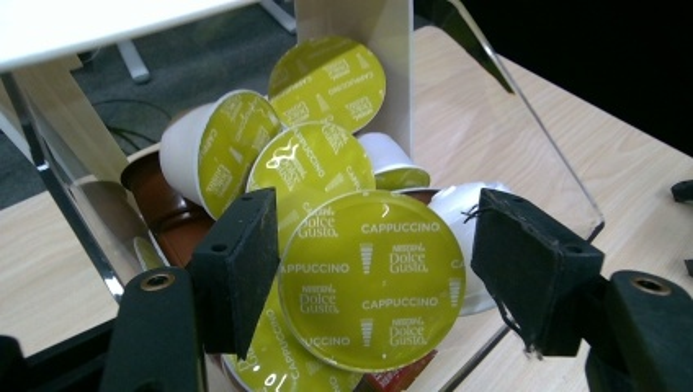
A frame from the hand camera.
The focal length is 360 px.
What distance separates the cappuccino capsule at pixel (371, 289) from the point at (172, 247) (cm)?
approx 9.2 centimeters

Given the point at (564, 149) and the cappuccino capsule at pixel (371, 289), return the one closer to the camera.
The cappuccino capsule at pixel (371, 289) is nearer.

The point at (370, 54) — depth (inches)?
Roughly 6.4 inches from the viewpoint.

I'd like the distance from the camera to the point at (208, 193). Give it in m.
Its depth is about 0.123 meters.

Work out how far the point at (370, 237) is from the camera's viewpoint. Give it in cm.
Approximately 8.6 centimeters.

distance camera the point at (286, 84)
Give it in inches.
The point at (286, 84) sits about 6.3 inches away.

